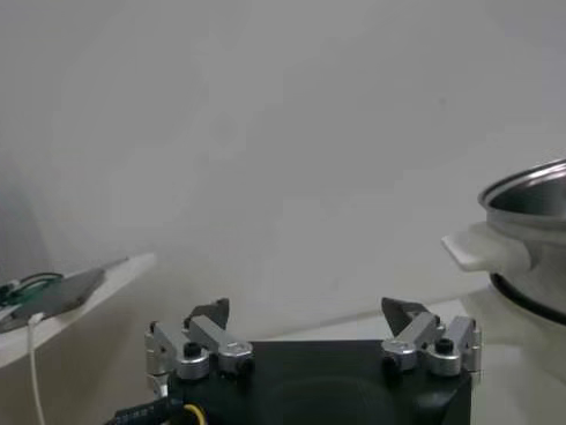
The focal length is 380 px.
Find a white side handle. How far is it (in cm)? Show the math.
Location: (482, 250)
Edges: (442, 243), (527, 251)
Span in pixels = √((527 − 442)² + (251 − 243)²) = 85 px
Actual span ≈ 7.0 cm
Distance from the camera = focal length × actual span / span in pixels = 380 × 7.0 / 85 = 31.3 cm
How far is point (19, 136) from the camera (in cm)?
70.2
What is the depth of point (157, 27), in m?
0.632
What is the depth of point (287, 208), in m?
0.654
